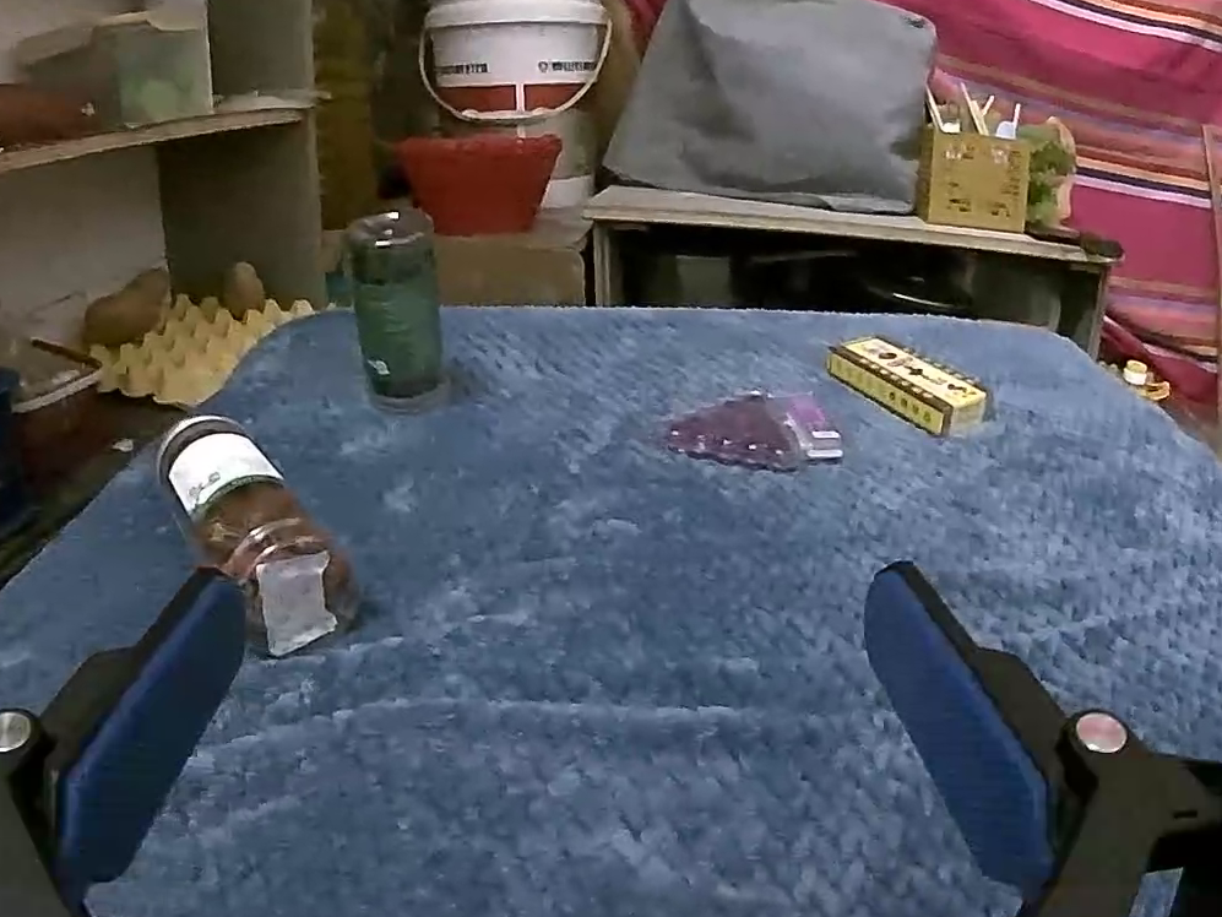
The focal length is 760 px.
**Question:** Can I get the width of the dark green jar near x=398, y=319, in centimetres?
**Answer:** 5.6 cm

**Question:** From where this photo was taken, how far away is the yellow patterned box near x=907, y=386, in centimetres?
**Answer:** 47.1 cm

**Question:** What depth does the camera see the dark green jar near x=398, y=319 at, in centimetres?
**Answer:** 46.6 cm

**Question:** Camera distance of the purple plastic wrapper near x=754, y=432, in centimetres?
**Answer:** 44.2 cm

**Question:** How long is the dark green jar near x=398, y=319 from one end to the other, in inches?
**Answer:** 4.8 in

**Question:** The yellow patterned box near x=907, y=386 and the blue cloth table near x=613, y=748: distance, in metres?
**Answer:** 0.344 m

